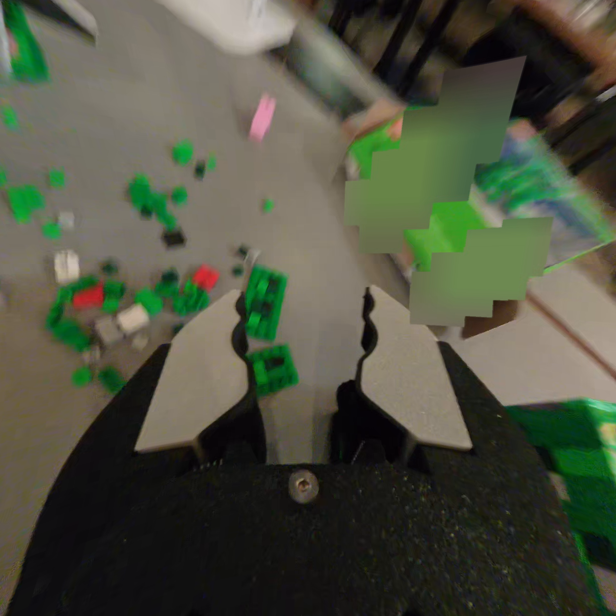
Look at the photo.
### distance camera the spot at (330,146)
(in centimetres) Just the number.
34.7

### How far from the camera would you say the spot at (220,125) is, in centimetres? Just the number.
29.3

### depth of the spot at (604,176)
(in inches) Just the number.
107.6

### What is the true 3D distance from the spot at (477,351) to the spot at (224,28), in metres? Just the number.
0.545

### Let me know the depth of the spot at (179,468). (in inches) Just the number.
2.2

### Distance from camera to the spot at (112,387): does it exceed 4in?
Yep.

